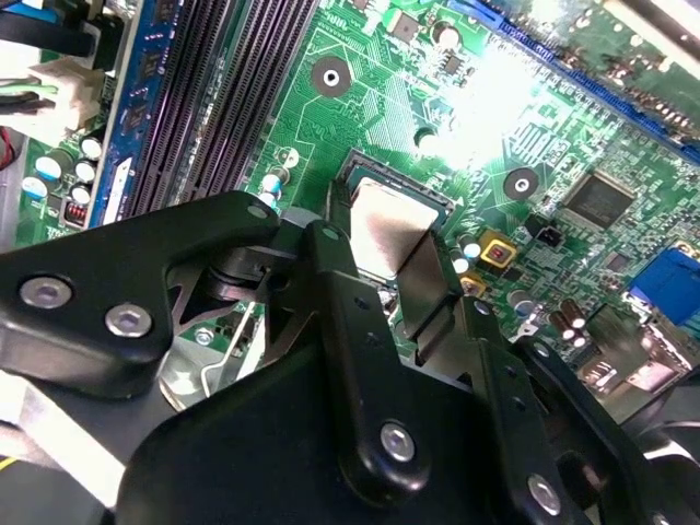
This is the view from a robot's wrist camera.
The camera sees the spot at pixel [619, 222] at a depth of 161 mm.
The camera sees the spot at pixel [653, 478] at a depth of 91 mm.
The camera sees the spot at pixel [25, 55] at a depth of 129 mm.
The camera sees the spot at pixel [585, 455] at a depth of 99 mm.
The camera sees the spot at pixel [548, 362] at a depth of 118 mm.
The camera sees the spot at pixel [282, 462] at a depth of 60 mm.
